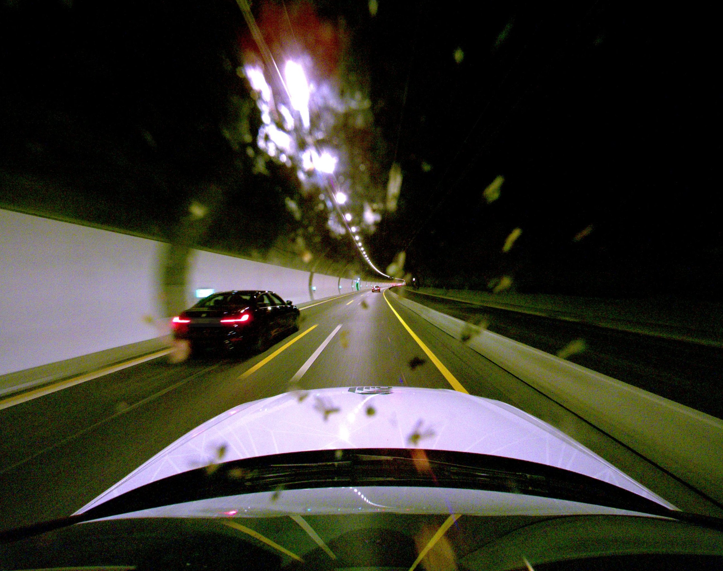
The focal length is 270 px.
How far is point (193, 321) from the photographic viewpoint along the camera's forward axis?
445 cm

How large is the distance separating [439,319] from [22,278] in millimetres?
10346

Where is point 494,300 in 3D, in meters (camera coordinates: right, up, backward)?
(10.18, -1.34, -21.54)

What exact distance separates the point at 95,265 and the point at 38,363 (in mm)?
2465

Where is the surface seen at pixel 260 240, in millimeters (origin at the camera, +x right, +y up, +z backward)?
(-5859, 2383, -14891)

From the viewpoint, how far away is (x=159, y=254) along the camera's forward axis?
870 centimetres

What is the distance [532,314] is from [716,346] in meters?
7.19

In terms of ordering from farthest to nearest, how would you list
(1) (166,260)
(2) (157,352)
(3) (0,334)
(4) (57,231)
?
(1) (166,260)
(4) (57,231)
(3) (0,334)
(2) (157,352)

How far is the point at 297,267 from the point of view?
23.5 metres

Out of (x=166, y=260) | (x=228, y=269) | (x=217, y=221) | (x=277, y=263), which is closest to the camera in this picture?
(x=166, y=260)

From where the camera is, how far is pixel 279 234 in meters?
16.5

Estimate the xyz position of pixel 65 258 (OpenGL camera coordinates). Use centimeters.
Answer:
(-682, 57, -614)

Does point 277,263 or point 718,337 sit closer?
point 718,337

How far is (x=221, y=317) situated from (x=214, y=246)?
7909 mm

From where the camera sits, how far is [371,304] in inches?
854

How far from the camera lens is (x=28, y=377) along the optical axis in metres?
4.65

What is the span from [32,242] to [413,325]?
33.3ft

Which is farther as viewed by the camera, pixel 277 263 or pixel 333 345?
pixel 277 263

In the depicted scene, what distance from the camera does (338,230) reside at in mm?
25600

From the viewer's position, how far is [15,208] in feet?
16.7

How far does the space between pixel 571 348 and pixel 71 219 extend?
1170 centimetres

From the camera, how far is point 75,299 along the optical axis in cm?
639

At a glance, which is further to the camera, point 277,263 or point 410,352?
point 277,263
